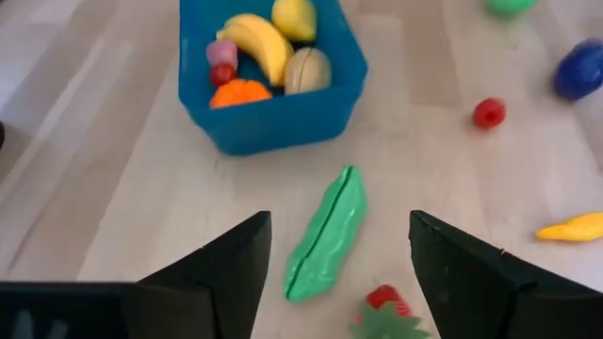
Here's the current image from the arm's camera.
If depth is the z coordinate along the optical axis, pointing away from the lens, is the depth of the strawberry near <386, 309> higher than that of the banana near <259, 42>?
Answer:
No.
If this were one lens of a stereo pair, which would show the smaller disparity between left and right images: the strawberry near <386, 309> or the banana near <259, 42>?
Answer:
The banana.
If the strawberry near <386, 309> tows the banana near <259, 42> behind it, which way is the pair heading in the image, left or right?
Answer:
Right.
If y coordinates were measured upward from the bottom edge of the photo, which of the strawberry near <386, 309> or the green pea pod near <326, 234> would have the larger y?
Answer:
The green pea pod.
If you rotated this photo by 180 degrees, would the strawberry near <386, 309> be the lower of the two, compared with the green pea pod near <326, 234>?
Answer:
No.
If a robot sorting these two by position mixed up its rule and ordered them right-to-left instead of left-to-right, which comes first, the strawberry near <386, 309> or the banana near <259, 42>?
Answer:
The strawberry.
